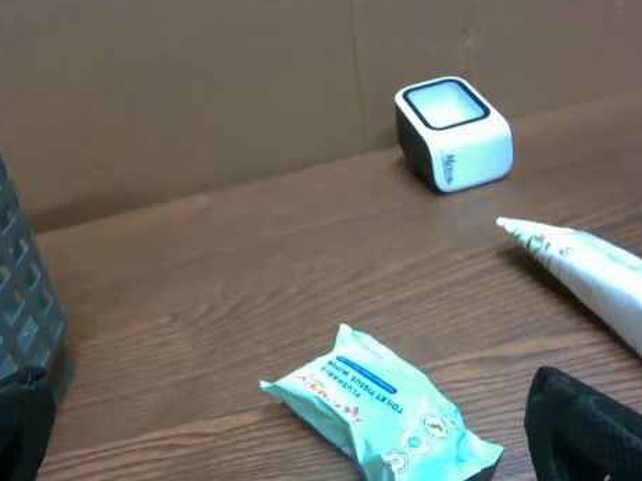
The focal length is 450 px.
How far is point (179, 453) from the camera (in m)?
0.279
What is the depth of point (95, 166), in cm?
61.1
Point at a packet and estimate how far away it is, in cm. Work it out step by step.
Location: (366, 398)
Edges: (350, 455), (420, 372)
Apparent size = sqrt((420 - 350)^2 + (455 - 372)^2) = 109 px
True size: about 6.1 cm
Distance = focal length * true size / apparent size = 450 * 6.1 / 109 = 25.2 cm
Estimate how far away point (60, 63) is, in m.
0.546
